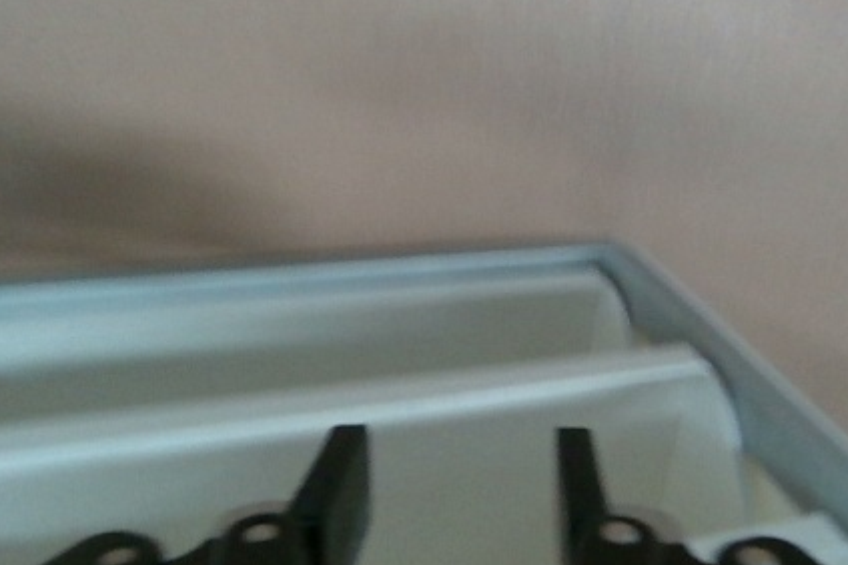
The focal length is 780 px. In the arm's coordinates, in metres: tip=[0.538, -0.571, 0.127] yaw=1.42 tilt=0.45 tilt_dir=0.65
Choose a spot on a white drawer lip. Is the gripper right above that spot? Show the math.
White drawer lip: at (363, 407)
Where the gripper would land: (360, 251)
Offset right in the picture ≈ -0.013 m
Offset up in the picture ≈ -0.008 m
Picture right, in the arm's axes = (cos(yaw), sin(yaw)) = (cos(1.42), sin(1.42)) = (0.150, 0.989)
Picture up, in the arm's axes = (-sin(yaw), cos(yaw)) = (-0.989, 0.150)
Move = offset right × picture right + offset up × picture up = -0.013 × (0.150, 0.989) + (-0.008) × (-0.989, 0.150) = (0.006, -0.014) m
Goal = tip + move = (0.538, -0.571) + (0.006, -0.014) = (0.544, -0.585) m
Length of the move = √(0.006² + (-0.014)²) = 0.015 m
Lined up (within 0.02 m)? 0.015 < 0.02, so yes
